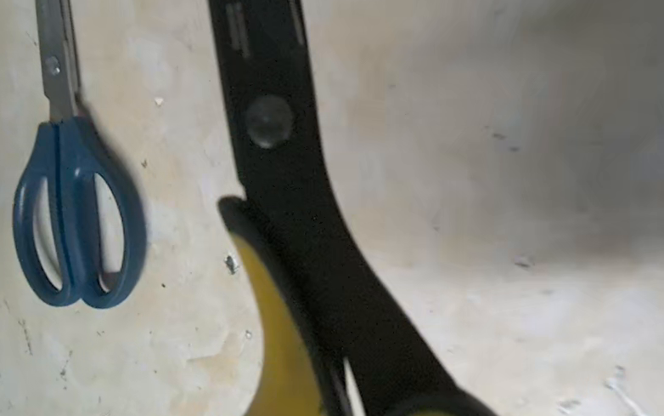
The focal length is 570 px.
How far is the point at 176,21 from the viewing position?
20.0cm

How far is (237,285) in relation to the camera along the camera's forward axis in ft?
0.656

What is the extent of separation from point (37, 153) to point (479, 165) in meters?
0.171

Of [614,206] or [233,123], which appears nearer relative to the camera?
[233,123]

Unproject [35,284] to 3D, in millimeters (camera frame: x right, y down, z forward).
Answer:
(-121, 30, 233)

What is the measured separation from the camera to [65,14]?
22.3 cm

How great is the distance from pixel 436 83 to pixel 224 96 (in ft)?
0.305

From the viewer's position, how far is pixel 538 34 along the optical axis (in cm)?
14.8

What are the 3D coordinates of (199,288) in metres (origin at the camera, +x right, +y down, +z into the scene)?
(-0.048, 0.028, 0.209)

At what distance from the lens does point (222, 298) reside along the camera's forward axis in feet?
0.668

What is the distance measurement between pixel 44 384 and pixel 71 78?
0.129 m

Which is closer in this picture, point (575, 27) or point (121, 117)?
point (575, 27)

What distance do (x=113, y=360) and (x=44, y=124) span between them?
0.300ft

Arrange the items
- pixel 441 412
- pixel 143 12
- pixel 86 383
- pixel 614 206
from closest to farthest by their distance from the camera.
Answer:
pixel 441 412, pixel 614 206, pixel 143 12, pixel 86 383

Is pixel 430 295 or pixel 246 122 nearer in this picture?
pixel 246 122

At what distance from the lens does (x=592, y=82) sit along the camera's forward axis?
0.470ft

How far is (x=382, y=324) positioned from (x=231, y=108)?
35 mm

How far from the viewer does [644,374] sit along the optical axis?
144 mm

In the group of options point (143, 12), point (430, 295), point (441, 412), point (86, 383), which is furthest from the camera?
point (86, 383)

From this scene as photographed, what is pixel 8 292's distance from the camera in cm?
26.0

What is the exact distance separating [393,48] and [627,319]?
9.3 cm

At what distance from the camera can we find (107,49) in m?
0.216

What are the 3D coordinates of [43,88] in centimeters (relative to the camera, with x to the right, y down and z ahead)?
(-11.3, -4.3, 22.9)
